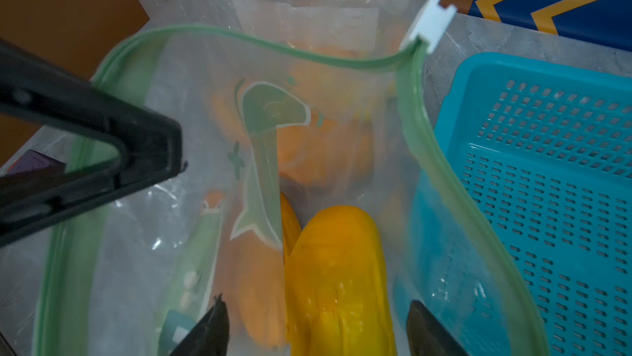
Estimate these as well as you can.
When adding a border on one side to centre the teal basket seen at x=569, y=148, which side is left without a border, right or left?
Left
If you covered the left half of this photo with your hand, would most of the teal basket seen at x=569, y=148 still be visible?
Yes
